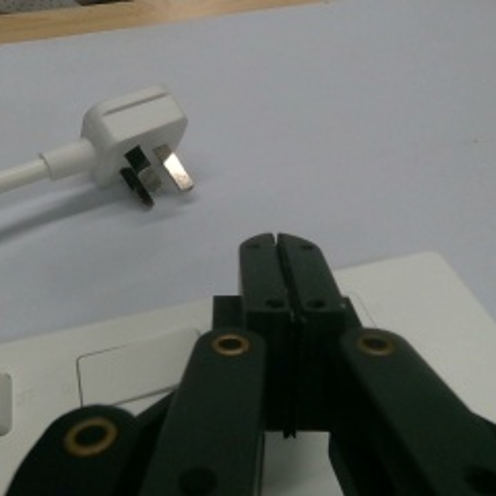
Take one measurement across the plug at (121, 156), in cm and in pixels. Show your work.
Physical size ≈ 3.9 cm
Endpoints: (99, 103), (141, 202)
Apparent size = sqrt((141 - 99)^2 + (202 - 103)^2) = 108 px
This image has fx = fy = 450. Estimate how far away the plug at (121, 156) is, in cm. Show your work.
Distance from the camera = focal length * physical size / apparent size = 450 * 3.9 / 108 = 16.2 cm
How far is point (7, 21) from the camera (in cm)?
31.2
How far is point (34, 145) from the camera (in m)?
0.195
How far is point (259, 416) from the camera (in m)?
0.056
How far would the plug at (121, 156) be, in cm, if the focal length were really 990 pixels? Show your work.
Distance from the camera = focal length * physical size / apparent size = 990 * 3.9 / 108 = 35.8 cm
